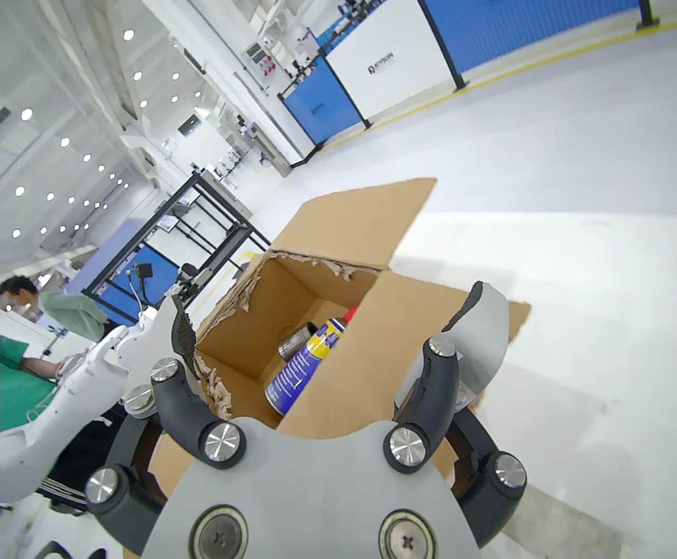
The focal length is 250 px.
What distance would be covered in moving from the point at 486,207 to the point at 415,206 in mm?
1379

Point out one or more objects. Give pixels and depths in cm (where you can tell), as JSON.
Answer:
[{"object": "spray can", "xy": [305, 362]}, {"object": "metal can", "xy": [296, 340]}, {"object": "box", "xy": [339, 237], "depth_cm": 32.8}]

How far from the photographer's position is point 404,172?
213.3 cm

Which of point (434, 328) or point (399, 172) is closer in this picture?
point (434, 328)

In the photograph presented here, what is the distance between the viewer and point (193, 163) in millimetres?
5219

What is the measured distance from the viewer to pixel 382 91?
2.991 metres

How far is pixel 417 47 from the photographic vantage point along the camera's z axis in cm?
234.1

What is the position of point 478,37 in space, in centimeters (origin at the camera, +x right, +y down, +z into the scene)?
(137.9, -203.7, 195.8)

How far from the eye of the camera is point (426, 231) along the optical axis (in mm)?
472

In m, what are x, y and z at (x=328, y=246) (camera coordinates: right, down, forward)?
(0.009, -0.036, 0.337)

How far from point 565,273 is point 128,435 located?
0.404 meters

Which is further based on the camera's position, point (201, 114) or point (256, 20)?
point (201, 114)

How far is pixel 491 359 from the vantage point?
0.080m

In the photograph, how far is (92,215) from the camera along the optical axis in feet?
16.655

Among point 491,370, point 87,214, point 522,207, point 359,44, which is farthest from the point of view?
point 87,214

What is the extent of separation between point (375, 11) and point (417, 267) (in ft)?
10.454

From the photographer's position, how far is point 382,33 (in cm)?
243.2

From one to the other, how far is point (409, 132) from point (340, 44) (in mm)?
1405
